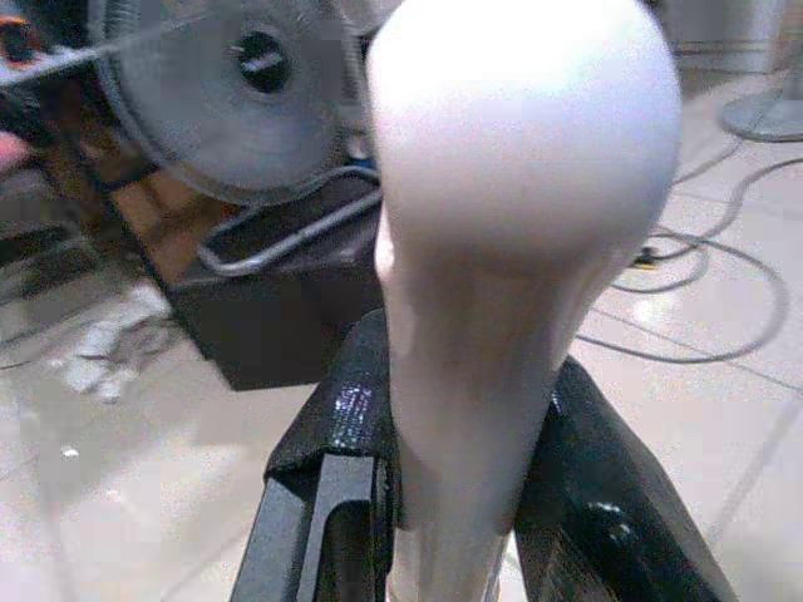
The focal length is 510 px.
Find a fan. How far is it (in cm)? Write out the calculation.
Location: (223, 87)
Opposite edges: (111, 102), (340, 102)
Span in the image = 340 - 111 = 229 px
True span ≈ 36.8 cm
Depth = focal length · true span / span in the image = 510 · 36.8 / 229 = 82.0 cm
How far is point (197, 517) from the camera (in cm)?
85.8
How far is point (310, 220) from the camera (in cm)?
96.2
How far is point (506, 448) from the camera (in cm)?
6.1
